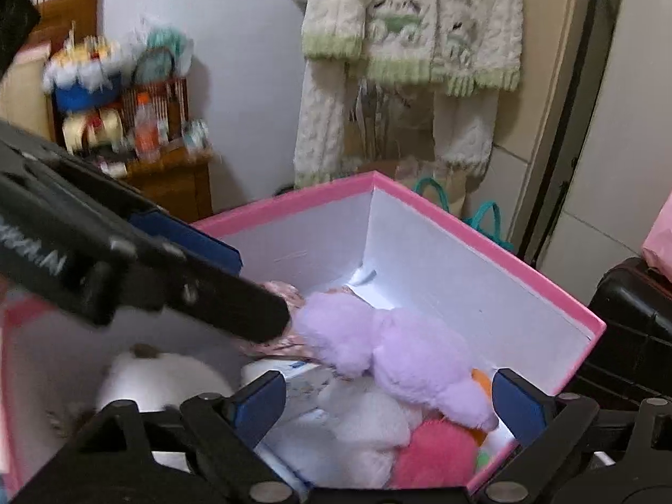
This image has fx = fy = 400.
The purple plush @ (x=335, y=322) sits 21 cm from the camera.
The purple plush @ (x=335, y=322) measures 4 cm across.
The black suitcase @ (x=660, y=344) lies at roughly 63 cm from the camera.
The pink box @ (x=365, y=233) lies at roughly 34 cm from the camera.
